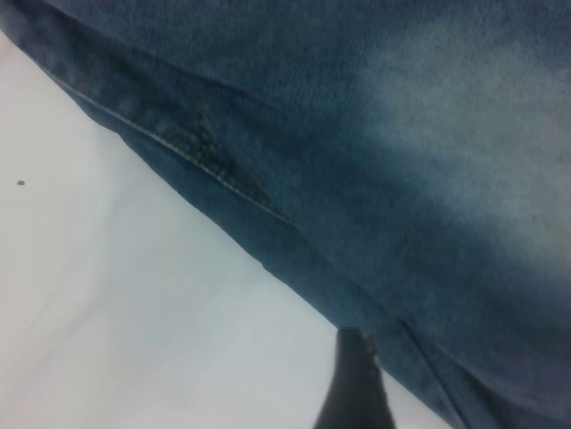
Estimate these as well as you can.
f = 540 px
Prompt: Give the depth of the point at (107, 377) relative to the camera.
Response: The range from the camera to the point at (107, 377) is 31.4 centimeters.

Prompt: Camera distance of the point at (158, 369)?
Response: The distance from the camera to the point at (158, 369) is 30.8 centimeters.

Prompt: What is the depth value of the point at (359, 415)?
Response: The point at (359, 415) is at a depth of 8.8 centimeters.

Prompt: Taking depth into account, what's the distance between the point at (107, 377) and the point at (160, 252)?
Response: Going straight from the point at (107, 377) to the point at (160, 252) covers 7.8 centimeters.

